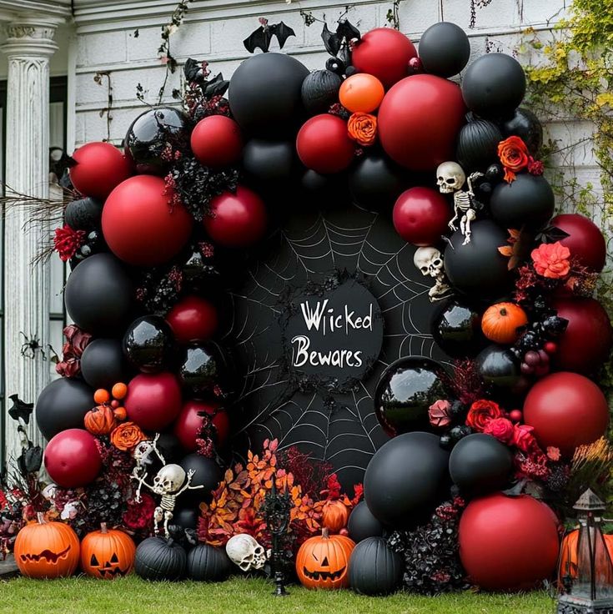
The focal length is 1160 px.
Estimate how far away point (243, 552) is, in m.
6.570
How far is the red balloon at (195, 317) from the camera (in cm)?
713.7
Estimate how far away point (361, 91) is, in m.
6.477
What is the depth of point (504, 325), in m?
6.000
